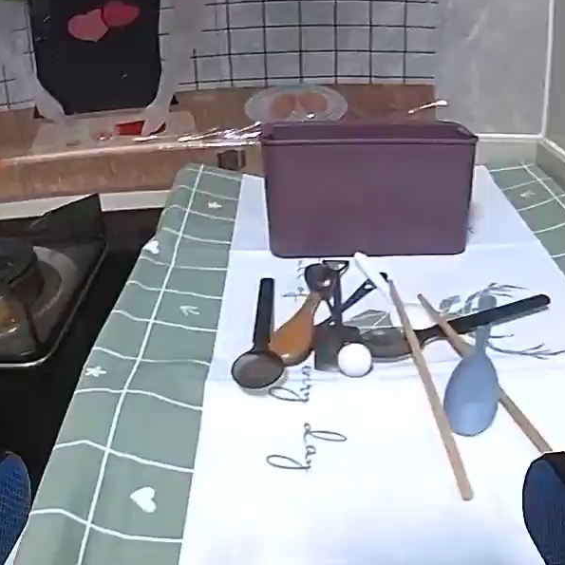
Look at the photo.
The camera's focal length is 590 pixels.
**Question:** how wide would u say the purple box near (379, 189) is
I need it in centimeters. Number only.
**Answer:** 18.2

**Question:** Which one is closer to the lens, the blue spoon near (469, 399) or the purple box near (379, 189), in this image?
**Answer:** blue spoon

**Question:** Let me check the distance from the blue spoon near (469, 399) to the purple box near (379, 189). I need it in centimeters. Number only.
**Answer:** 22.0

